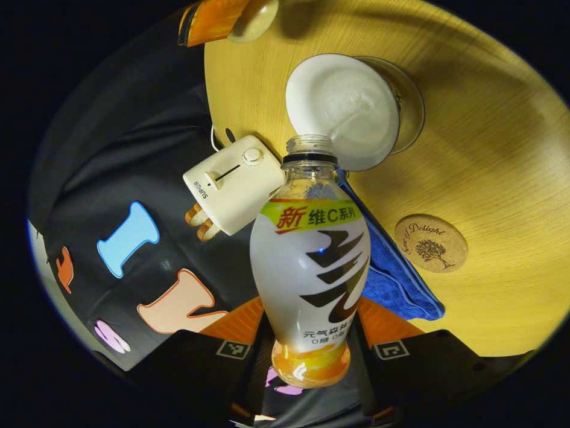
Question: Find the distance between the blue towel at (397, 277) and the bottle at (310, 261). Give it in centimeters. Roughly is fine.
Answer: 24 cm.

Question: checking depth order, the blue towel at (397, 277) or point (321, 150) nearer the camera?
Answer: Point (321, 150).

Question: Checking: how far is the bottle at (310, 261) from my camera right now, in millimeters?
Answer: 71 mm.

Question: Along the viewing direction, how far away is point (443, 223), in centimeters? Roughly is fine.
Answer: 13 cm.

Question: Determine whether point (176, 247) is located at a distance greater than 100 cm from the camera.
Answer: No.

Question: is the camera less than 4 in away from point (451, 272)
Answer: No.

